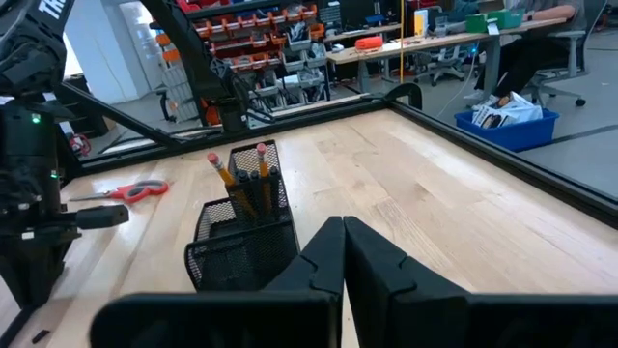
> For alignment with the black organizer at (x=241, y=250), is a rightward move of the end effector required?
no
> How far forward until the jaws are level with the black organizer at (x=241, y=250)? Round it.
roughly 16 centimeters
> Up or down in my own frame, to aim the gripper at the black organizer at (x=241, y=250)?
down
